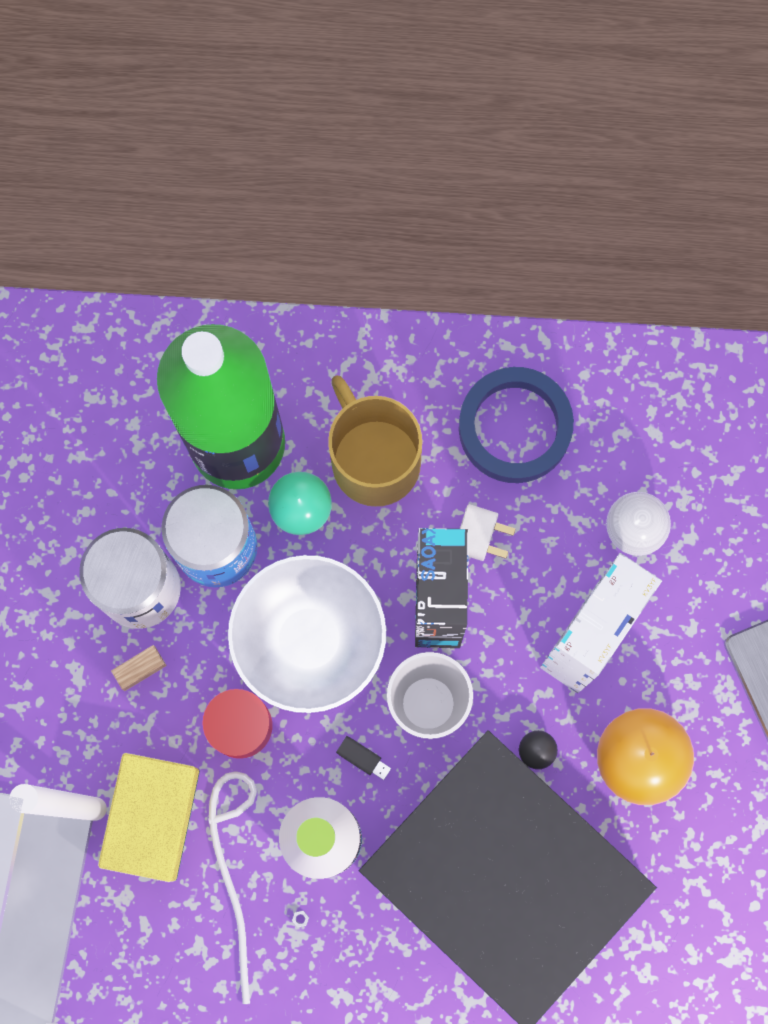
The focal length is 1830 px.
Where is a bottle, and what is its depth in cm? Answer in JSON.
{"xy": [320, 838], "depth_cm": 141.5}
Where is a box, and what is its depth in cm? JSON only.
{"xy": [441, 587], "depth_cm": 147.5}
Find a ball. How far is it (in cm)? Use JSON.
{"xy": [538, 749], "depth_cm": 159.1}
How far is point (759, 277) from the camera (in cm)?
257.1
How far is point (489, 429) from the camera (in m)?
1.678
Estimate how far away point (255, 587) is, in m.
1.621
